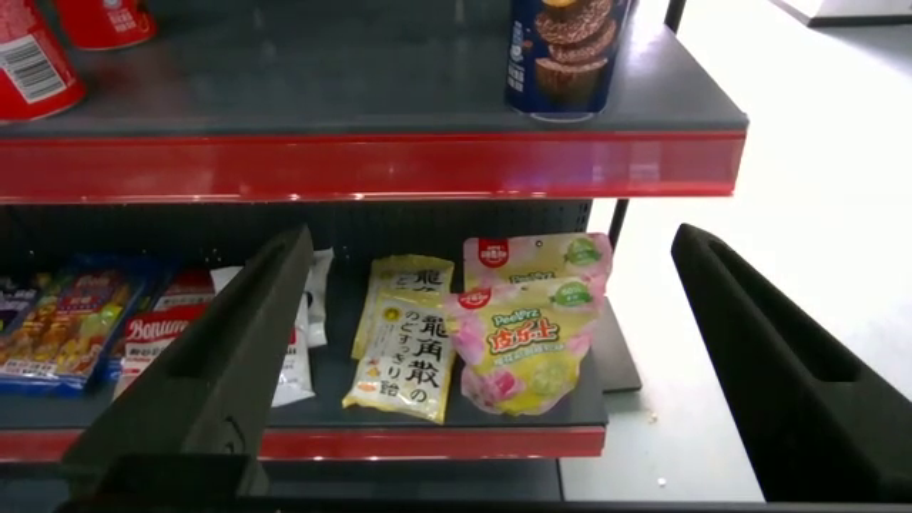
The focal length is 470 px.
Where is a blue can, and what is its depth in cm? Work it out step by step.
Pixel: (572, 57)
Opposite edges: (509, 51), (614, 61)
Span in pixels = sqrt((614 - 509)**2 + (61 - 51)**2) = 105 px
Physical span ~ 5.9 cm
Depth = focal length * physical span / span in pixels = 470 * 5.9 / 105 = 26.4 cm
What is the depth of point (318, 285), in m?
0.71
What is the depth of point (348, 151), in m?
0.28
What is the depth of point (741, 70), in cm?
264.4
